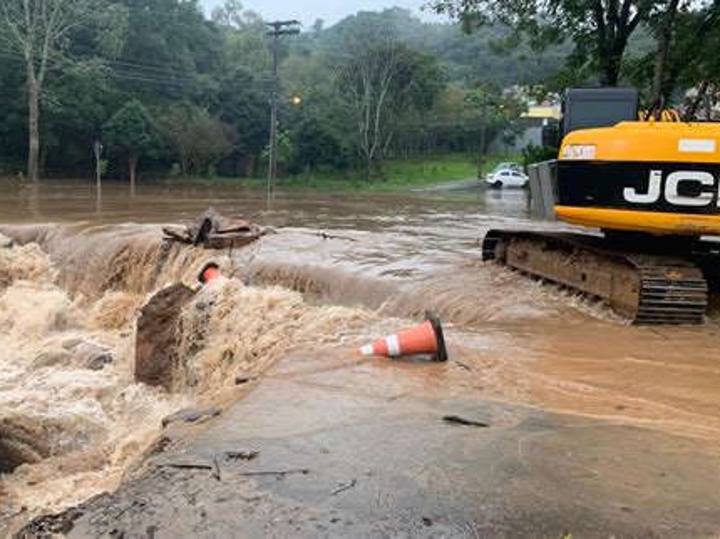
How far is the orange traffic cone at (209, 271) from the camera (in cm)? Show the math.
Opposite edges: (197, 277), (219, 266)
Physical size ≈ 37.1 cm
Size in the image = √((219 - 197)² + (277 - 266)²) = 25 px
Focal length ≈ 730 px
Distance from the camera = focal length · physical size / size in the image = 730 · 37.1 / 25 = 1083.3 cm
